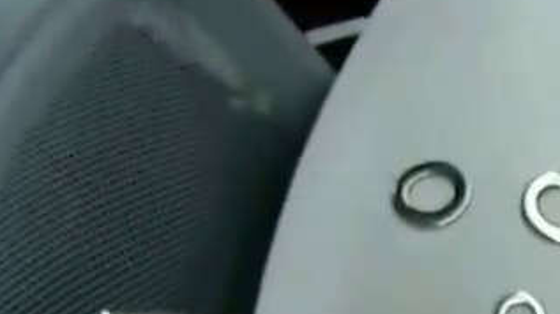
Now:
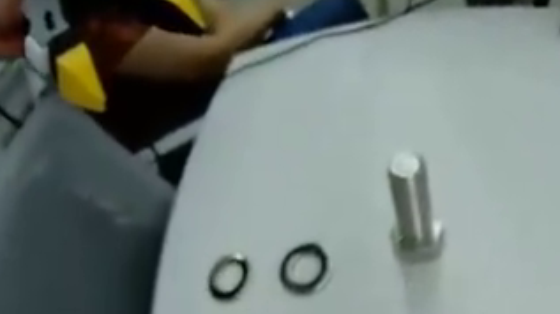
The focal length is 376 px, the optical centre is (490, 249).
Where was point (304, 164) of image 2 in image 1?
[535, 77]
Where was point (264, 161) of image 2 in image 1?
[474, 61]
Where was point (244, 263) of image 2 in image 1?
[452, 177]
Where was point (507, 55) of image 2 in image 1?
out of view
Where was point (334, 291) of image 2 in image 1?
out of view
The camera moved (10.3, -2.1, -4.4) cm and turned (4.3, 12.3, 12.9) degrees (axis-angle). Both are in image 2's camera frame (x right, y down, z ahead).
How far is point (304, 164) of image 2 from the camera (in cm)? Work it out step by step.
Match in image 1: (535, 77)
Lens distortion: too large to triangulate
Estimated depth ≈ 26.0 cm
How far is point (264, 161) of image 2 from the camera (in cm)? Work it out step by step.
Match in image 1: (474, 61)
Lens distortion: too large to triangulate
Estimated depth ≈ 26.0 cm
